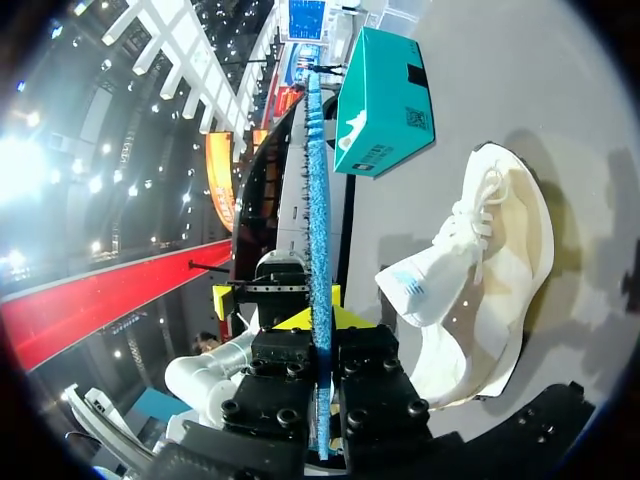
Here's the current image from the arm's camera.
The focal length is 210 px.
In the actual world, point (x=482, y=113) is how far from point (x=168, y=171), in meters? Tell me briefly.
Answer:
Going straight from point (x=482, y=113) to point (x=168, y=171) covers 6.115 meters.
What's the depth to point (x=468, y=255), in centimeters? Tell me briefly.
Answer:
The z-distance from the camera to point (x=468, y=255) is 14.1 centimeters.
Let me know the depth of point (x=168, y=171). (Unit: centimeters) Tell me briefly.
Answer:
The distance between the lens and point (x=168, y=171) is 431.4 centimeters.
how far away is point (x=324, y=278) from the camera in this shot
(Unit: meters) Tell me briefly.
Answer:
From the viewpoint of this photo, point (x=324, y=278) is 0.078 meters away.
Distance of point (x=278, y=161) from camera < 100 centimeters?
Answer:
Nope
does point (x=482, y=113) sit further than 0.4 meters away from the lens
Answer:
Nope
